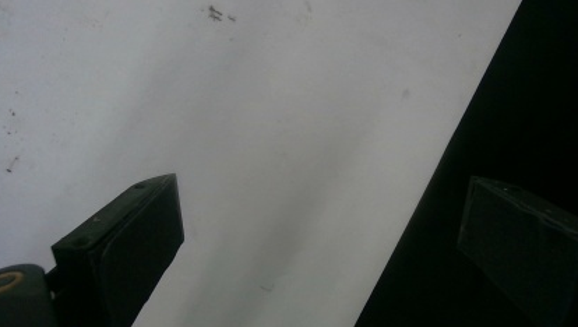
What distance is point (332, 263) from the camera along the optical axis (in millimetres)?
188

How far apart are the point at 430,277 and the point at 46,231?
233 mm

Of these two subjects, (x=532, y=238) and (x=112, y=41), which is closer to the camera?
(x=532, y=238)

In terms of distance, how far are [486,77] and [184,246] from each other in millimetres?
215

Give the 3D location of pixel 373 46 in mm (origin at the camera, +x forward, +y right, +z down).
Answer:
(185, 52, -71)

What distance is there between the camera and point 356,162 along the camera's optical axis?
0.187 meters

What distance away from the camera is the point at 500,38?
0.632 feet

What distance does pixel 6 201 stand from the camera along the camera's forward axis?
6.61 inches

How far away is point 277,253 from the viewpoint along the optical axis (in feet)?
0.604

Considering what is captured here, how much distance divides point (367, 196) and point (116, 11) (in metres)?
0.181

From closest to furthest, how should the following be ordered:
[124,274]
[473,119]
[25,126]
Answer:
[124,274]
[25,126]
[473,119]

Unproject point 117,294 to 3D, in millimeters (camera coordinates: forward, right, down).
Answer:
(63, -36, 28)

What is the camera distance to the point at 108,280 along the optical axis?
0.060 m

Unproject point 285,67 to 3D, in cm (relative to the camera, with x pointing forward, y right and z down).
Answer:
(18.0, -0.2, -5.7)

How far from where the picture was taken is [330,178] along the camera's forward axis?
0.185 meters

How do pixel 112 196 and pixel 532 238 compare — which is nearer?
pixel 532 238

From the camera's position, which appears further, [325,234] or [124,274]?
[325,234]

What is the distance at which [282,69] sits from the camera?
180 mm

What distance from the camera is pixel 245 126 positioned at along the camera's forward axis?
179mm

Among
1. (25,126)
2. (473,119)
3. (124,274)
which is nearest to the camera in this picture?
(124,274)

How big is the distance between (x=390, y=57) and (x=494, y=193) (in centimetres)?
12.9

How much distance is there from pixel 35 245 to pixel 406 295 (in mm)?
224

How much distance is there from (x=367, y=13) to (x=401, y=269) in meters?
0.161
